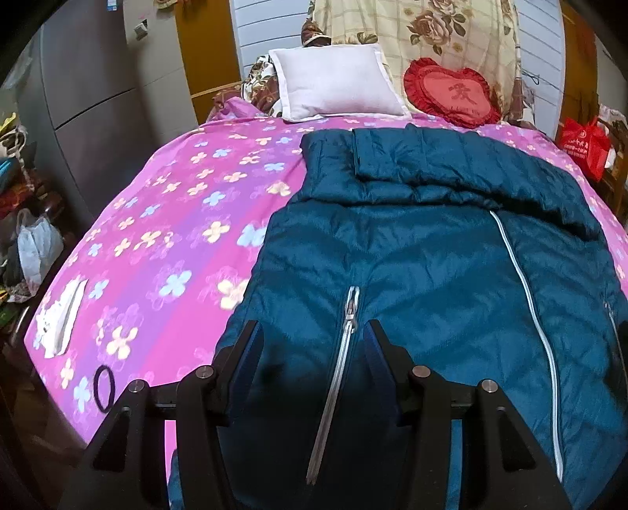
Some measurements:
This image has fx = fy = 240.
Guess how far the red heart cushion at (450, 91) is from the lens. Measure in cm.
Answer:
67.0 centimetres
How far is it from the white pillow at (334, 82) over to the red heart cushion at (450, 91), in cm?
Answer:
50.8 centimetres
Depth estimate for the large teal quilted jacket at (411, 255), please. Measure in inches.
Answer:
7.8 inches
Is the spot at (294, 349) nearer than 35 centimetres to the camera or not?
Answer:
yep
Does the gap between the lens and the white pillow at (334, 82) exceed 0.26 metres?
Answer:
yep
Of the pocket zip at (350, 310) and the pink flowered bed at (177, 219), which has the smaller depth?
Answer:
the pocket zip
